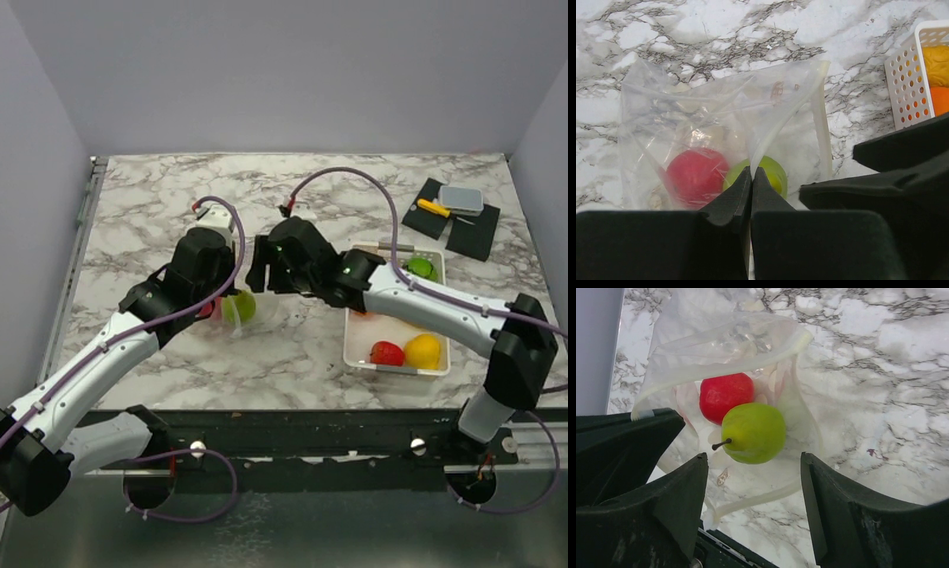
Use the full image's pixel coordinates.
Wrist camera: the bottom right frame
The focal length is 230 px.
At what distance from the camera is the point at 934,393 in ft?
0.804

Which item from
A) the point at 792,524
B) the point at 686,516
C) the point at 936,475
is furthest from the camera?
the point at 792,524

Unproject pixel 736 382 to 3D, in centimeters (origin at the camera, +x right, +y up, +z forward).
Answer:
(-3.4, 5.8, 27.7)

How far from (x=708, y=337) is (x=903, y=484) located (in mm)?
338

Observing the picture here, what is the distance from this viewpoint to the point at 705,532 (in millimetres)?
395

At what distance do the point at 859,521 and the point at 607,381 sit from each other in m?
0.626

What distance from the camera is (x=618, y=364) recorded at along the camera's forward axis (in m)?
0.470

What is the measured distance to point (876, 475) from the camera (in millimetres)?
274

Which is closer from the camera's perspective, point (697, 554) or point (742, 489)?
point (742, 489)

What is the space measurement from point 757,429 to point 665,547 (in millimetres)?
150

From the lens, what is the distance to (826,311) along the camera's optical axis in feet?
0.946

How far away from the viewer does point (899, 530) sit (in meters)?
0.047

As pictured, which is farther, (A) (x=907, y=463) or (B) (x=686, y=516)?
(A) (x=907, y=463)

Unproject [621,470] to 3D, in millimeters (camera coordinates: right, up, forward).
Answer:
(-82, -23, 130)

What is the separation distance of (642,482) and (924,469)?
0.917 feet

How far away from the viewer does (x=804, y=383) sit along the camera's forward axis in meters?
0.305

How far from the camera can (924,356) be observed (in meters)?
0.247
